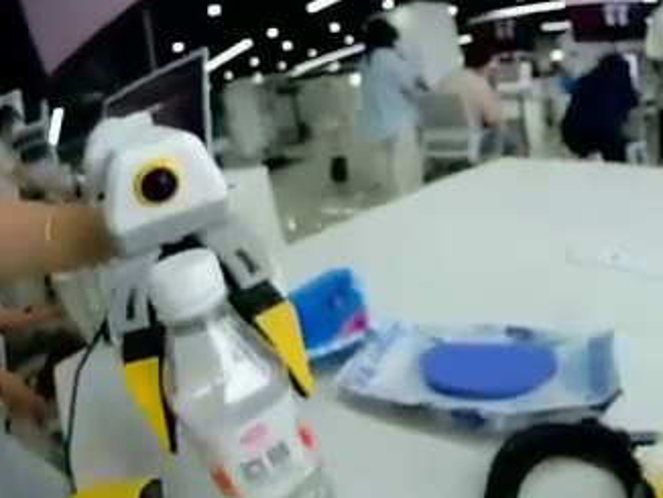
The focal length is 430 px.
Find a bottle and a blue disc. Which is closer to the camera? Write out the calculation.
Bottle: at (226, 385), depth ~ 16.1 cm
Blue disc: at (470, 370), depth ~ 32.4 cm
Comparison: 16.1 < 32.4
Closer: bottle
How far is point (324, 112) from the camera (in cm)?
499.7
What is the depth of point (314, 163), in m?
4.941
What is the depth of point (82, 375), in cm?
44.4
